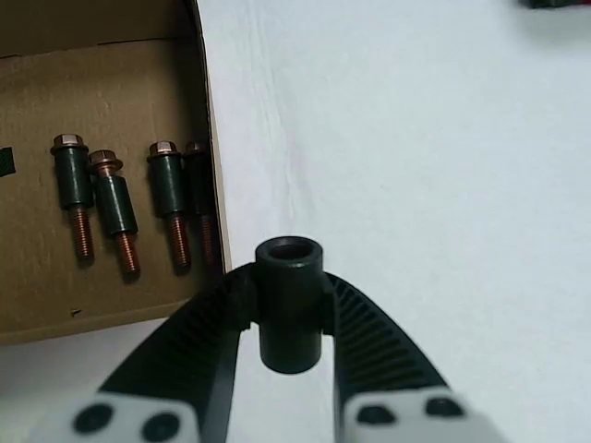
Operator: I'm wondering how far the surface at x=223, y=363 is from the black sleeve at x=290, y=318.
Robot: 1.4 inches.
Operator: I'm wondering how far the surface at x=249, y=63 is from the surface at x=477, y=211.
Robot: 6.7 inches.
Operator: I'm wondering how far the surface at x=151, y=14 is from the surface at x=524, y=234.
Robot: 10.1 inches.
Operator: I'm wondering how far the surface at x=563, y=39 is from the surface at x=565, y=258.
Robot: 5.7 inches.
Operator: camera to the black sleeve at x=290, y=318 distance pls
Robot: 5.0 inches.
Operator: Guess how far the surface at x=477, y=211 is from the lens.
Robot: 10.0 inches.
